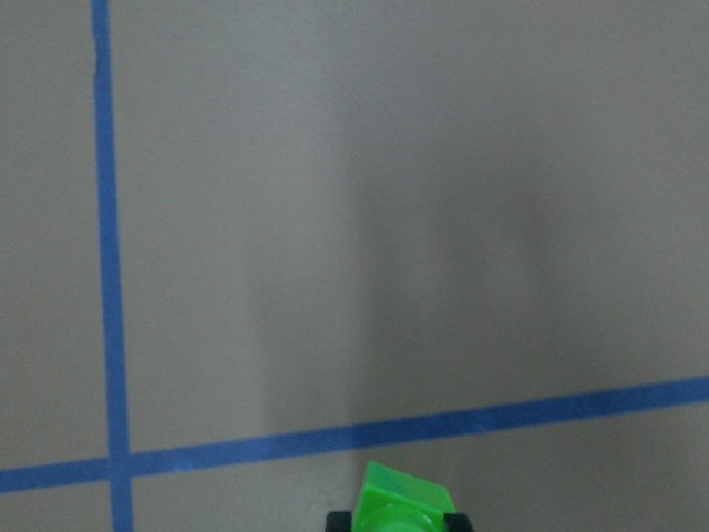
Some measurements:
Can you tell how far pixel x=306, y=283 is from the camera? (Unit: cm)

It's 23.9 cm away.

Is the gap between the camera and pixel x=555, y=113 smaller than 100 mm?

No

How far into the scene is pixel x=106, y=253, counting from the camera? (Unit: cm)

Its depth is about 25.1 cm.

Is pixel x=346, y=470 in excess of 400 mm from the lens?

No

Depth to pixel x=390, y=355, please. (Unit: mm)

The camera is 228 mm from pixel x=390, y=355.

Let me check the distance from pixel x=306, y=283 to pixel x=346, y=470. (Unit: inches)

~3.3 in

